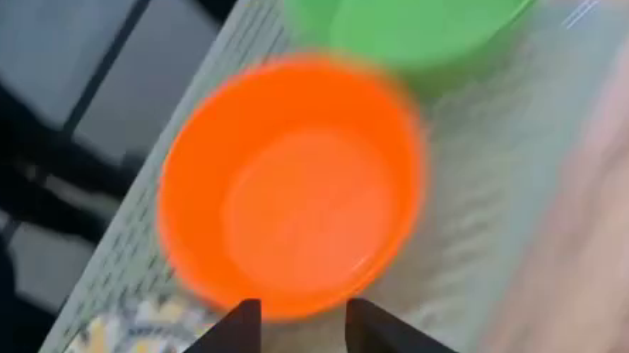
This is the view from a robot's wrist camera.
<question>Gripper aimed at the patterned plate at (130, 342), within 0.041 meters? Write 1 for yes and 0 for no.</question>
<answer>0</answer>
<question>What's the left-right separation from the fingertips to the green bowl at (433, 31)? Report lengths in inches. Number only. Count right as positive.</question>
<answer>+2.9</answer>
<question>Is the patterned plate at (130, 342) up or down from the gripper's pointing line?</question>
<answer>down</answer>
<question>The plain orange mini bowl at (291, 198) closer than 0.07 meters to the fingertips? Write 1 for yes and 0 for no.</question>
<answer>0</answer>
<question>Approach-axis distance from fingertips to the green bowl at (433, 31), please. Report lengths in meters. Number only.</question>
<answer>0.157</answer>
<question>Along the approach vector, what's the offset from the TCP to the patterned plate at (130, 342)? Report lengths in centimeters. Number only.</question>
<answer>8.4</answer>
